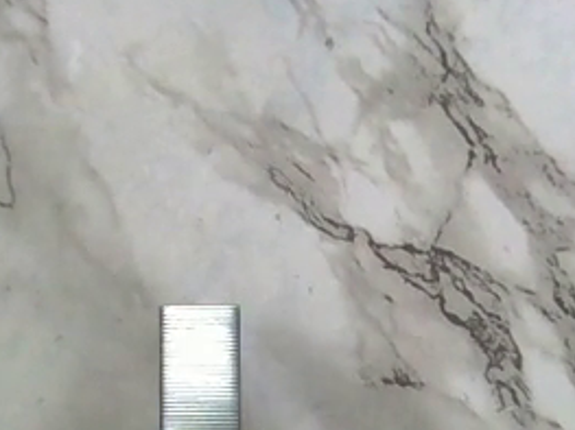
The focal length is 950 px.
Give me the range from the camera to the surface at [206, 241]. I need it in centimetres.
18.6
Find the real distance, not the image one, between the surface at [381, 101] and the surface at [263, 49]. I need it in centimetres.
2.5
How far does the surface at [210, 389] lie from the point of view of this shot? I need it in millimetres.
150
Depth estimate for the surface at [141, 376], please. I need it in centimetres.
18.1
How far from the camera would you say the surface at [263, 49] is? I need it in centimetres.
19.3
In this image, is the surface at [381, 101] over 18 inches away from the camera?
nope
